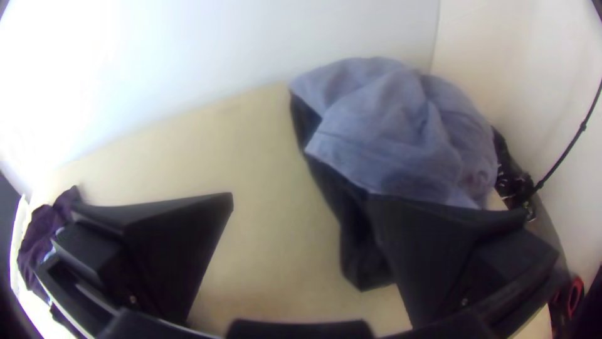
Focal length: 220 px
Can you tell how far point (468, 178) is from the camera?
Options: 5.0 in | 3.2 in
5.0 in
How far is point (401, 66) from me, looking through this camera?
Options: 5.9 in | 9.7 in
9.7 in
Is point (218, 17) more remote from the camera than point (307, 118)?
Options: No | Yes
Yes
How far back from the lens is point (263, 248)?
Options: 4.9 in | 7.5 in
7.5 in
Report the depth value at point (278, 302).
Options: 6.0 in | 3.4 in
6.0 in
